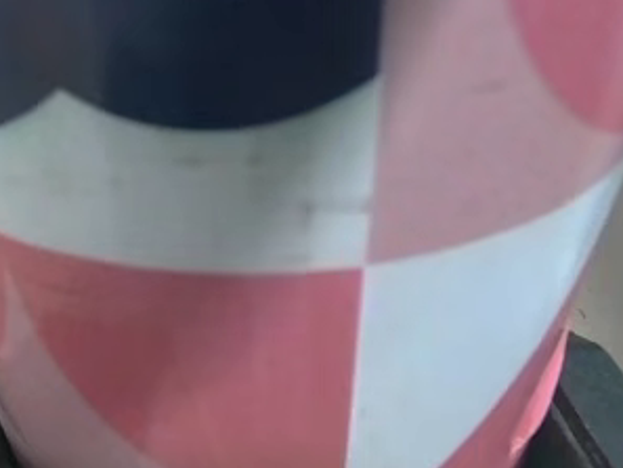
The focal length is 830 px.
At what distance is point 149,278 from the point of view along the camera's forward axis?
0.050 m

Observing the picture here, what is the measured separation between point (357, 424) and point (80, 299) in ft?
0.064

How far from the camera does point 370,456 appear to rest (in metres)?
0.055

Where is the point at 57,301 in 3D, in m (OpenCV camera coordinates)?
(-0.016, 0.004, 0.051)

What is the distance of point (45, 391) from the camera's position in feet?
0.182

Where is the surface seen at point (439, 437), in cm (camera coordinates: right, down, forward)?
(0.9, 1.4, 5.7)

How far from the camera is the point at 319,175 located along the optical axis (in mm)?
50

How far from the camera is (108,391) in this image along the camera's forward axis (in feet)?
0.174

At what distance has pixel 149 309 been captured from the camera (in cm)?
5.1

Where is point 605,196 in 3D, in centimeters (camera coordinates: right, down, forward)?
(1.9, -0.2, 5.9)

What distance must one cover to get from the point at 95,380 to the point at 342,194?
0.066ft

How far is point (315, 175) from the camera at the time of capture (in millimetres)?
50

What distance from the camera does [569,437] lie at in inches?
2.62

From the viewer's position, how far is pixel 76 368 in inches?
2.08
